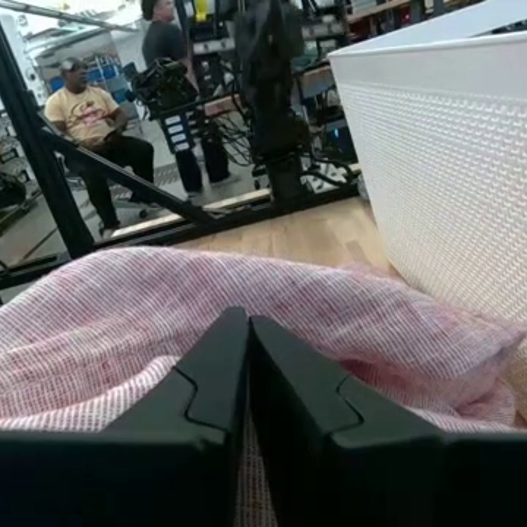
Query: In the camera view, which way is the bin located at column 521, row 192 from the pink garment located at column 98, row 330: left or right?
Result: Right.
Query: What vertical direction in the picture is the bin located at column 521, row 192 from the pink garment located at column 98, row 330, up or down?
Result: Up.
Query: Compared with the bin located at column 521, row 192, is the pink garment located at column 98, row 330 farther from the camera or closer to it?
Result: Closer.
